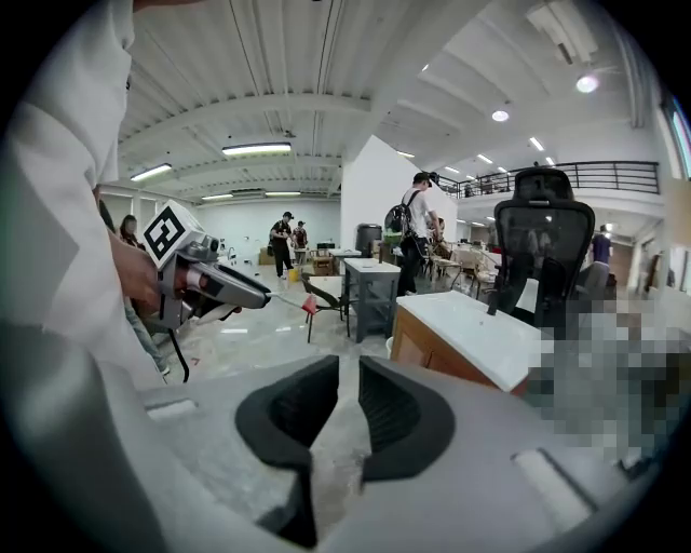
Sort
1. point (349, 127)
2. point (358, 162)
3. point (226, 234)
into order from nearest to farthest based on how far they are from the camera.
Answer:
point (349, 127), point (358, 162), point (226, 234)

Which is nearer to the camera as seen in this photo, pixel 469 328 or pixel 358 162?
pixel 469 328

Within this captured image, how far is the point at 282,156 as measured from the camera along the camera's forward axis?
3.125 m

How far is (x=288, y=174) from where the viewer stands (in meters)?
4.125

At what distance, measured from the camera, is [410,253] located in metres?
1.646

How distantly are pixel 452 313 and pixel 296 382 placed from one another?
29.99 inches

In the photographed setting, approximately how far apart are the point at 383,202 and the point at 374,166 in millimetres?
858

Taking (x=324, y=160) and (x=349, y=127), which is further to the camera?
(x=324, y=160)

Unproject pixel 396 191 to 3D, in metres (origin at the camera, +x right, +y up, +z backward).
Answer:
(1.229, 2.066, -3.675)

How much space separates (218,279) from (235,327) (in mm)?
2107

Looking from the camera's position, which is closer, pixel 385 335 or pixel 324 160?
pixel 385 335

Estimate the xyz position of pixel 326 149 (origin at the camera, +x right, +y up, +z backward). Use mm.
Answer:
(-428, 2663, -2939)

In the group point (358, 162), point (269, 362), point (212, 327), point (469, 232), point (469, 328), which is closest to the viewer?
point (469, 328)

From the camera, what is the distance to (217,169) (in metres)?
2.821

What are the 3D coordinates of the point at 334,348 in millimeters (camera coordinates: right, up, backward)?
(-127, -729, -1552)

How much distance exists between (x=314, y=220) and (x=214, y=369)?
4.713m

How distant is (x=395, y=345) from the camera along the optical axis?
0.836 meters

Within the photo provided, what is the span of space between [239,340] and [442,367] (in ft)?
6.230

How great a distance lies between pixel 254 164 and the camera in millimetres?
3031

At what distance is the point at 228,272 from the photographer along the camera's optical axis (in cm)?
22.7

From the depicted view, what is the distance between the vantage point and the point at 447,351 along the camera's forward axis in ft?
1.557

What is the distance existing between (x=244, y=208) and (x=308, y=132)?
3.590 m

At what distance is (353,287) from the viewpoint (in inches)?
71.78
